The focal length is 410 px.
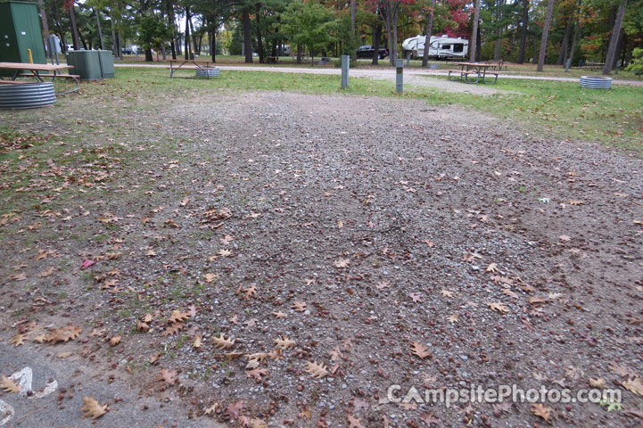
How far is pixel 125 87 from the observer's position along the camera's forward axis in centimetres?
1405

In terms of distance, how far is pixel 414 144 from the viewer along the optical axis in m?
8.00

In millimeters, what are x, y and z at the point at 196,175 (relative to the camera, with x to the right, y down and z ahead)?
(-1912, -594, 6277)

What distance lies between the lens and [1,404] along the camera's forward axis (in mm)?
2574

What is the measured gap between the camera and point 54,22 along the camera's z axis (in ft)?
148

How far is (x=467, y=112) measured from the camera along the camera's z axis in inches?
438

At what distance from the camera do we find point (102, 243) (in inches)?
175

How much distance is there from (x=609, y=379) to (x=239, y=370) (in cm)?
250

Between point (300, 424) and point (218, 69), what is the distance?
19510mm

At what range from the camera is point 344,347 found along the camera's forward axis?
306 centimetres

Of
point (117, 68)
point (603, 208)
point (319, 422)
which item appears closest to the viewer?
point (319, 422)

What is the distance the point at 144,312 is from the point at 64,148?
5107 mm

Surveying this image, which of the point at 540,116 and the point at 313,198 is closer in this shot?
the point at 313,198

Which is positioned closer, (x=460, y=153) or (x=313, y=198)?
(x=313, y=198)

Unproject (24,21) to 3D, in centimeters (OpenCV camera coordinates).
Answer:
(-1030, -667, 1423)

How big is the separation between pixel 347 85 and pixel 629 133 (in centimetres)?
929

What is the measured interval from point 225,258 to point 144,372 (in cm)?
155

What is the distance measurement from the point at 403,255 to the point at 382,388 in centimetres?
177

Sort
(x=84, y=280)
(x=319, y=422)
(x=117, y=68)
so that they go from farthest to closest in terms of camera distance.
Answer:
(x=117, y=68) → (x=84, y=280) → (x=319, y=422)

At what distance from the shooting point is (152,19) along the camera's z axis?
98.8 feet

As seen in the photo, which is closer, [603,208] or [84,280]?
[84,280]

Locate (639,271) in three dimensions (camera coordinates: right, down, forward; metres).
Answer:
(3.04, 0.55, 3.92)

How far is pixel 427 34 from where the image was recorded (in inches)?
1163
